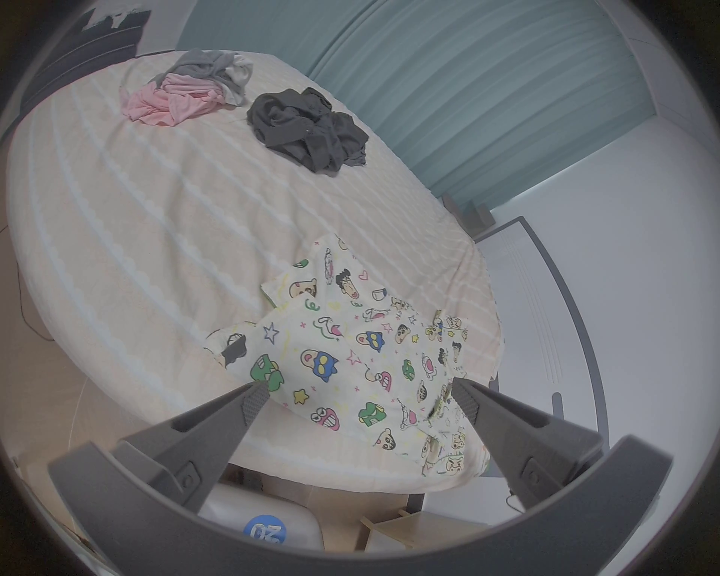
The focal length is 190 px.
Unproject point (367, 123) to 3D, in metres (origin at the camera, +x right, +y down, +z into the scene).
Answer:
(0.066, -1.168, 1.127)

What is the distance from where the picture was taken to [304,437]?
217mm

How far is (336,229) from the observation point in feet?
1.354

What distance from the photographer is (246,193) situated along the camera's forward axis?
11.70 inches

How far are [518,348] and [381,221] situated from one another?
2.706ft

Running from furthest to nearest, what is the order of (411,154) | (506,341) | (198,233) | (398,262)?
(411,154)
(506,341)
(398,262)
(198,233)

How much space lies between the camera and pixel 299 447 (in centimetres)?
20.7

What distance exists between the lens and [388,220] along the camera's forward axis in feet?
1.950

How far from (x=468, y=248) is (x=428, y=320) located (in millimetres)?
541

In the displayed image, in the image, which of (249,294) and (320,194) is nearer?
(249,294)

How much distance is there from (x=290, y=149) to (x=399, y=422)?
1.991 ft

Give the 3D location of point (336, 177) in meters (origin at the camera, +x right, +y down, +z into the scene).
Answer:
(-0.063, -0.317, 0.509)

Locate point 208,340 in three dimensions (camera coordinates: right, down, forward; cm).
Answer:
(-17.1, 6.0, 18.4)

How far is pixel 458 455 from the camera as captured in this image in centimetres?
34.7

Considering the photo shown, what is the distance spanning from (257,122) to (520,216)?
1.611 metres

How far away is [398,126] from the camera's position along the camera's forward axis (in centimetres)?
110.3

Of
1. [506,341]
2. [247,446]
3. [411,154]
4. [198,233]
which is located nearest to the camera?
[247,446]

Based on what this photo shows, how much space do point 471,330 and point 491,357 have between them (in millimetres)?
155

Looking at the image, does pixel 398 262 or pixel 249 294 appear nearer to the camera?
pixel 249 294

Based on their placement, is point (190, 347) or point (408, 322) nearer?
point (190, 347)

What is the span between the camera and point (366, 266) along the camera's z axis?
428 millimetres

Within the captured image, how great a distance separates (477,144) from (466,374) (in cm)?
150.5

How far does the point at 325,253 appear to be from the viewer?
33.5 cm
